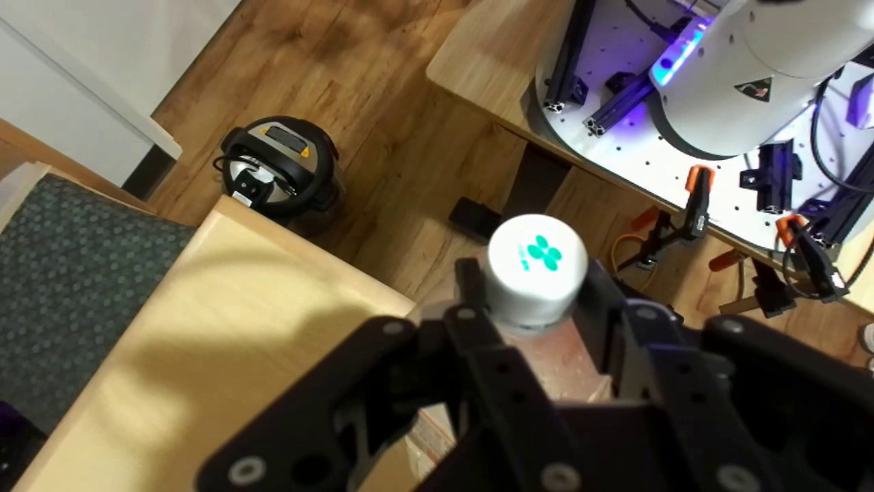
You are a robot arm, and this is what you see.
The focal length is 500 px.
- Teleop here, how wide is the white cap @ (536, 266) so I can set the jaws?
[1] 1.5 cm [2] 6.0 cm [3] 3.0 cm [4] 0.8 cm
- [3]
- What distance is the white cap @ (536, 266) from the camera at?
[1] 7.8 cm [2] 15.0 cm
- [2]
